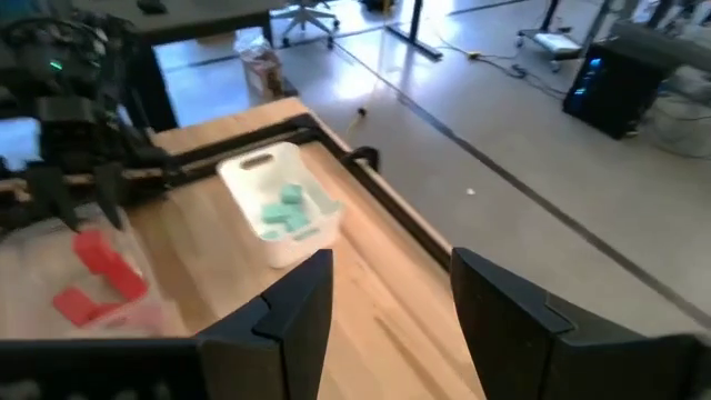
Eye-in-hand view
The spot at pixel (98, 127) is at a depth of 0.40 m.
Judging by eye, the spot at pixel (331, 42) is 3.54 m from the camera.
Judging by eye, the spot at pixel (353, 109) is 2.67 m from the camera.
The real-world distance between the spot at pixel (353, 109) and the spot at pixel (320, 75) is approximately 0.61 m.
The distance from the camera to the spot at pixel (551, 65) is 3.41 m.
Depth-wise, of the spot at pixel (661, 202) and the spot at pixel (320, 75), the nearer is the spot at pixel (661, 202).
